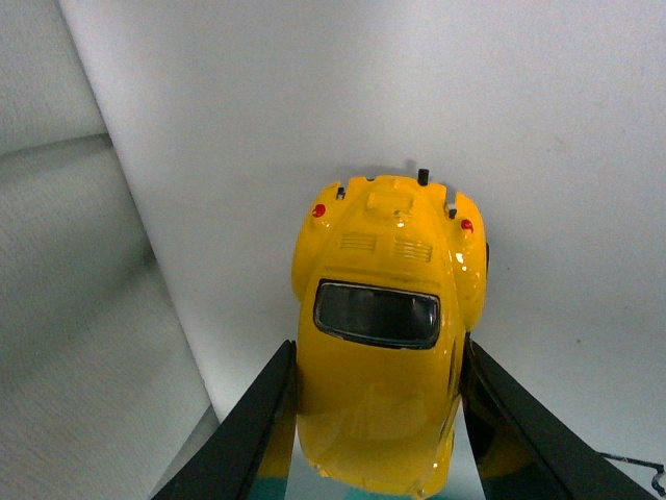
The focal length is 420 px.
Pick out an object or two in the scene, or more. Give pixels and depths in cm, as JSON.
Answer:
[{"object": "glossy yellow beetle toy", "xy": [384, 345], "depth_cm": 8.1}]

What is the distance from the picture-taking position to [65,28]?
116 millimetres

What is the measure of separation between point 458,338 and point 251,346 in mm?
96

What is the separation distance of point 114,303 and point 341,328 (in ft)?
0.310

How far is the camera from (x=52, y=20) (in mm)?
112

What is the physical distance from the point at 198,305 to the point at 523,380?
0.116m

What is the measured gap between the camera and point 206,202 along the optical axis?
13.1 cm

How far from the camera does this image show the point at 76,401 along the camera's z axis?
4.99 inches

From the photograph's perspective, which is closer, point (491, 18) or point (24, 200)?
point (491, 18)

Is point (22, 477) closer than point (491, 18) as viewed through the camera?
No

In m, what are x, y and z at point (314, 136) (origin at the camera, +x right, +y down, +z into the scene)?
(-0.005, -0.031, 0.107)

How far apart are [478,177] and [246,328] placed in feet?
0.324

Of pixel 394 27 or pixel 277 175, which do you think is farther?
pixel 277 175

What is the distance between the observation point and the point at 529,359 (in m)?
0.119

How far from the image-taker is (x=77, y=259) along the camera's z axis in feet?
0.410

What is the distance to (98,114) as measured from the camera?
0.422ft

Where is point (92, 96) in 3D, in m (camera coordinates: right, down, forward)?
(-0.073, -0.049, 0.125)

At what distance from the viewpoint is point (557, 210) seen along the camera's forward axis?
97 mm
